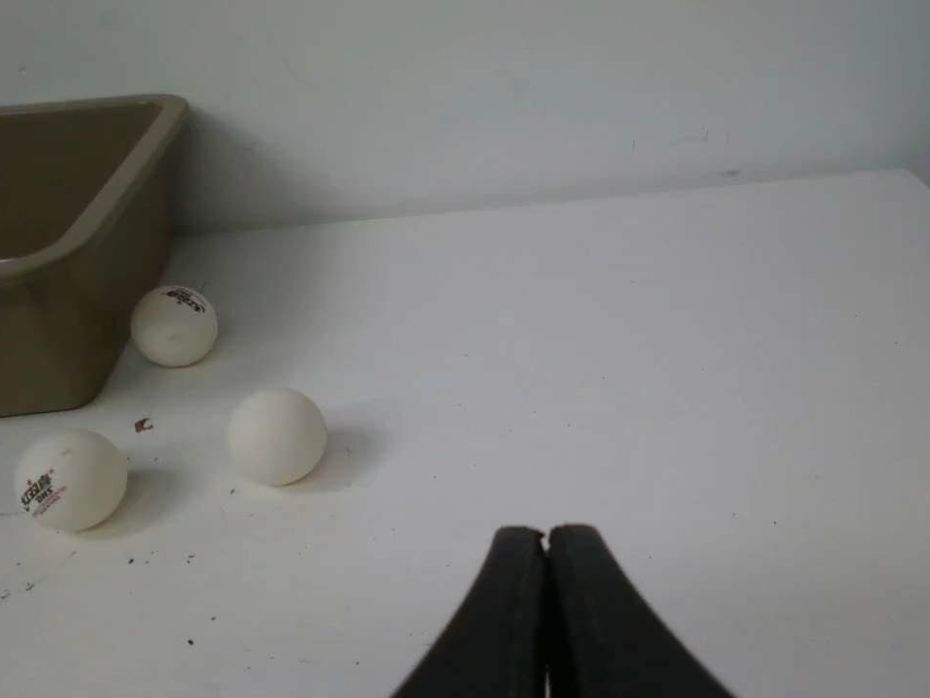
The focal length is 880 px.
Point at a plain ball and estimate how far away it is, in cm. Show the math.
Location: (277, 436)
Endpoints: (227, 441), (327, 433)
Size in the image = √((327 - 227)² + (441 - 433)²) = 100 px
Real size ≈ 3.8 cm
Depth = focal length · real size / size in the image = 880 · 3.8 / 100 = 33.4 cm
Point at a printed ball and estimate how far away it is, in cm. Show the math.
Location: (71, 480)
Endpoints: (36, 443), (109, 517)
Size in the image = √((109 - 36)² + (517 - 443)²) = 104 px
Real size ≈ 3.9 cm
Depth = focal length · real size / size in the image = 880 · 3.9 / 104 = 33.0 cm
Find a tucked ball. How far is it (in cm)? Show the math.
Location: (172, 327)
Endpoints: (174, 285), (174, 366)
Size in the image = 366 - 285 = 81 px
Real size ≈ 4.1 cm
Depth = focal length · real size / size in the image = 880 · 4.1 / 81 = 44.5 cm
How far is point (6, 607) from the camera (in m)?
0.32
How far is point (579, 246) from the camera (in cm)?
52.4
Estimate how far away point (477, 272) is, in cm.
50.5
